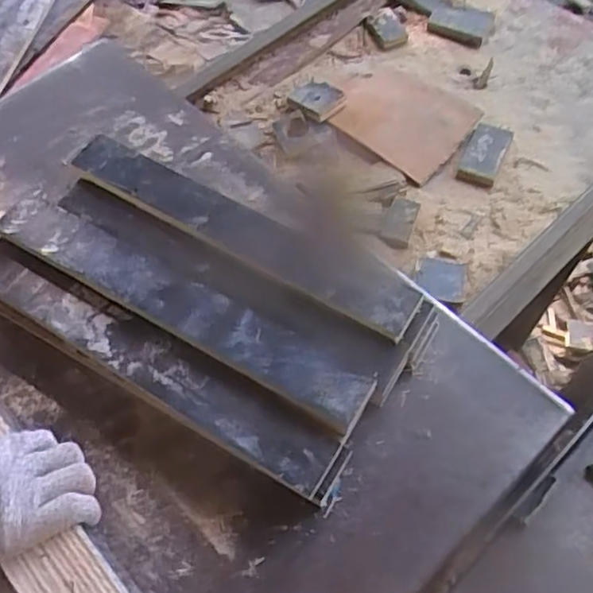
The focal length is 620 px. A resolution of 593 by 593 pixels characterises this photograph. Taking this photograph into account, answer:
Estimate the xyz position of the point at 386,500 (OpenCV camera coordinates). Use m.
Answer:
(0.075, 0.169, 0.516)

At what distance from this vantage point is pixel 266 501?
0.516 metres

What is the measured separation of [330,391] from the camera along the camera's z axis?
0.486m

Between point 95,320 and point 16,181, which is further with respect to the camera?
point 16,181

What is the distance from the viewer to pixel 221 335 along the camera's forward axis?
1.697 feet

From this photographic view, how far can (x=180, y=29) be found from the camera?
6.310 ft

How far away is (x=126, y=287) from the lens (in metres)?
0.548

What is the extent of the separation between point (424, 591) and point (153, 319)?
30.9 centimetres

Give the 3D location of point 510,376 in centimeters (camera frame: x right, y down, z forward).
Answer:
(19.1, 7.1, 55.8)

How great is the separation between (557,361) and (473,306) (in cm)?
57.5

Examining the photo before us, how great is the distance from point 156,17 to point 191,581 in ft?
6.274

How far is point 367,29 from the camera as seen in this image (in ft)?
2.963

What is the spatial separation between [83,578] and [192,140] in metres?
0.475

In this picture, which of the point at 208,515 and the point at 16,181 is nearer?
the point at 208,515

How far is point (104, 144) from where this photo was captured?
0.654 m

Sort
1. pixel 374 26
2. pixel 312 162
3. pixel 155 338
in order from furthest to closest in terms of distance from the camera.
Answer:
pixel 374 26 → pixel 312 162 → pixel 155 338

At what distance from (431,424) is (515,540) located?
11.0 centimetres

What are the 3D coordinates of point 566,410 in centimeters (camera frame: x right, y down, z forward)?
(23.4, 9.9, 54.0)

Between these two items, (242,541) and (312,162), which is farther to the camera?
(312,162)

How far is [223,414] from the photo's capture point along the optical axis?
1.645 feet

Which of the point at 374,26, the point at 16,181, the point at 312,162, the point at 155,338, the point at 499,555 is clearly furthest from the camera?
the point at 374,26

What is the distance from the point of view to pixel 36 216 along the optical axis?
1.968ft

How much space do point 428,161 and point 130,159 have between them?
36.0 centimetres
